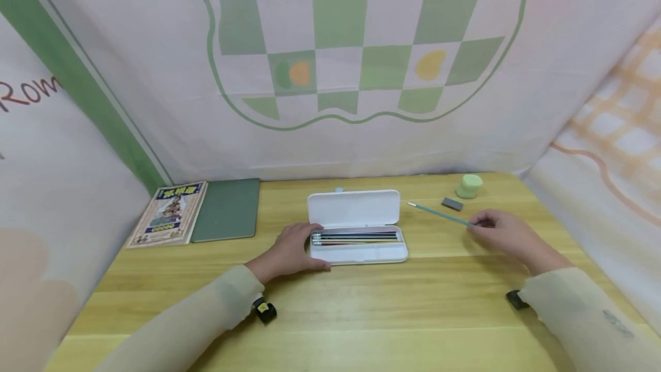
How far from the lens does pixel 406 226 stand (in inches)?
22.78

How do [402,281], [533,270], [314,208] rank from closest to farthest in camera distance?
[533,270]
[402,281]
[314,208]

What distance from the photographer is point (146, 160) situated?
2.073ft

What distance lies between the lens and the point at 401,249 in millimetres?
519

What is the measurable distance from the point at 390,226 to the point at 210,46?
527 mm

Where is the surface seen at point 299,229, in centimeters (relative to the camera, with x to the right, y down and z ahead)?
(-4.1, 10.3, 52.5)

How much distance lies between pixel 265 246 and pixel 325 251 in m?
0.142

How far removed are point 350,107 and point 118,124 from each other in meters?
0.522

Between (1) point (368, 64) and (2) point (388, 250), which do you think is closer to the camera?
(1) point (368, 64)

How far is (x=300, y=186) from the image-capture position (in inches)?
27.45

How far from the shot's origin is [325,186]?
0.684 metres

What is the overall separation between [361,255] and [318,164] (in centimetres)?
27.7

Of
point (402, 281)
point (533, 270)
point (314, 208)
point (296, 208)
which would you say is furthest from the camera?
point (296, 208)

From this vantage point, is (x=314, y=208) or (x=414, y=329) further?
(x=314, y=208)

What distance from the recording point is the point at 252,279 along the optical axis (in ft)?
1.329

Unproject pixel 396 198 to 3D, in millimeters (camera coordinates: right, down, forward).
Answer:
(172, 30, 542)

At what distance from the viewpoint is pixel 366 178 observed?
2.333ft

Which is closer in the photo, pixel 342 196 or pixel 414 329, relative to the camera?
pixel 414 329

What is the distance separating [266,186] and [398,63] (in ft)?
1.504

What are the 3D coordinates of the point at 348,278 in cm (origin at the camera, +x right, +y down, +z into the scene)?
(5.9, 20.5, 49.0)

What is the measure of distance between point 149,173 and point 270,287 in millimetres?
466

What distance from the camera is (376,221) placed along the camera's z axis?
0.558 meters

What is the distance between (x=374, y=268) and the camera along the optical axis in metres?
0.503
